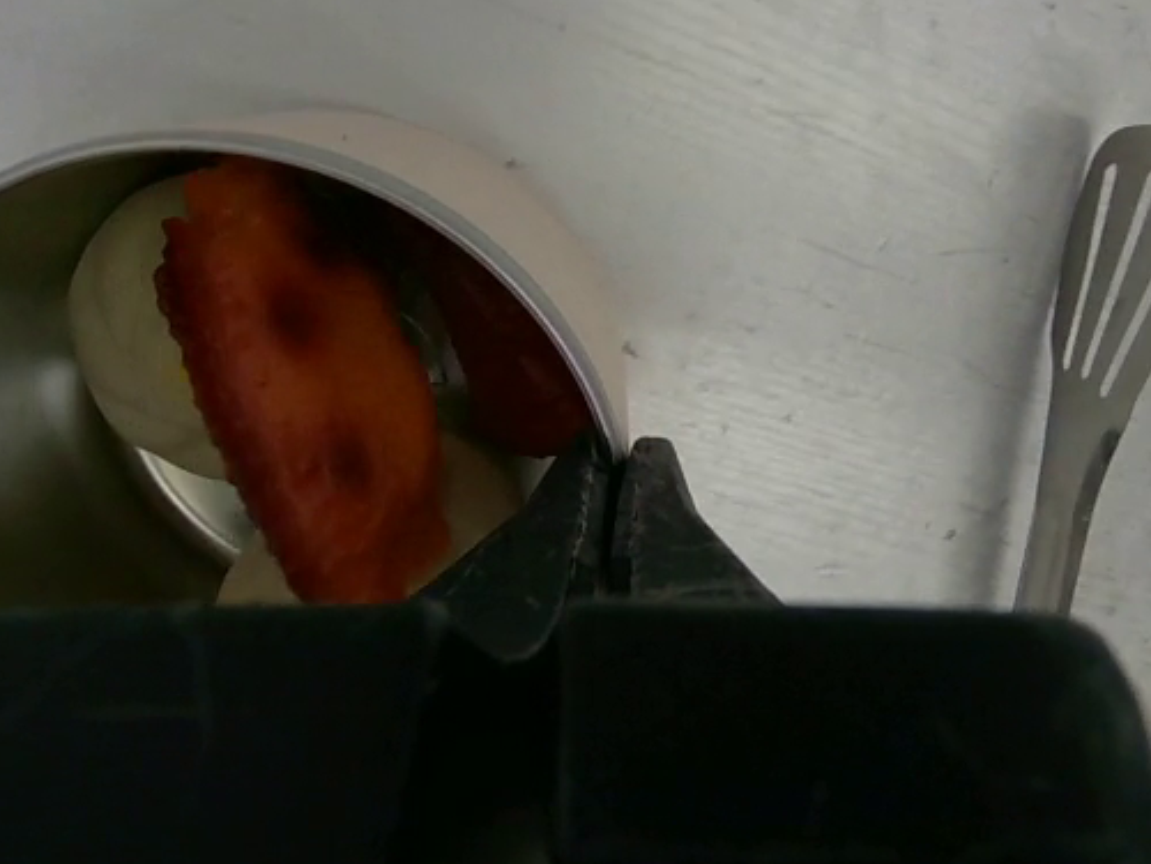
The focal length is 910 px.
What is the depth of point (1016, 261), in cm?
20.5
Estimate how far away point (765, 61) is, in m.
0.186
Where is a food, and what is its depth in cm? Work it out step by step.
Position in the image: (127, 351)
Edge pixels: (119, 207), (155, 453)
Apparent span = sqrt((155 - 119)^2 + (453 - 207)^2) = 249 px
True span: about 4.3 cm
Depth = focal length * true span / apparent span = 910 * 4.3 / 249 = 15.7 cm
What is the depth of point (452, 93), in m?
0.181
